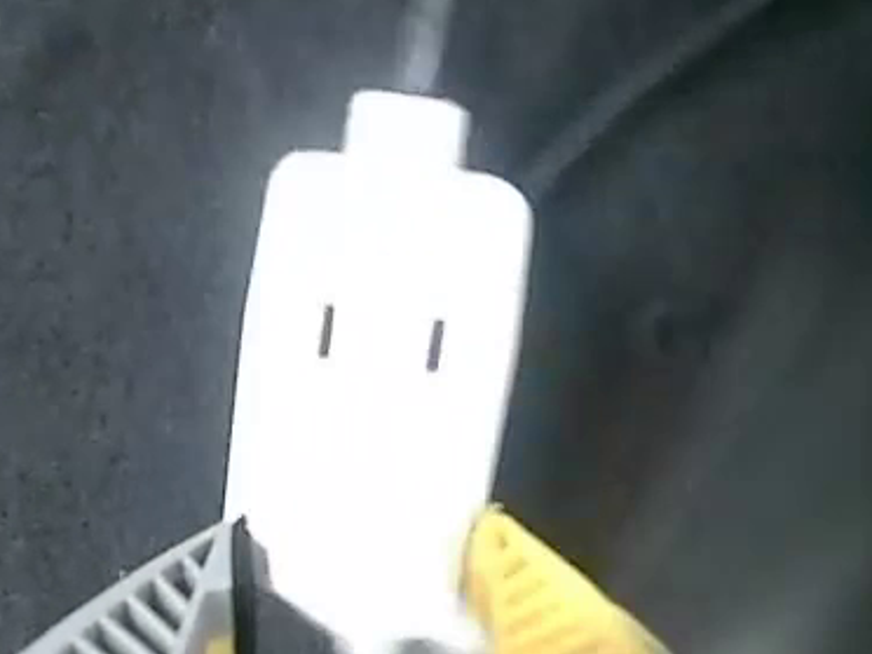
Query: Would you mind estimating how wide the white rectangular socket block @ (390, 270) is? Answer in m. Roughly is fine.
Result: 0.03 meters wide.
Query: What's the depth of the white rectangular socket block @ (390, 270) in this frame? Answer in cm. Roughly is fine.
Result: Depth: 11 centimeters.
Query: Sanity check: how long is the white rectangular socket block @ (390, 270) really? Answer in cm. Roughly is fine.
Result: 6 centimeters end to end.
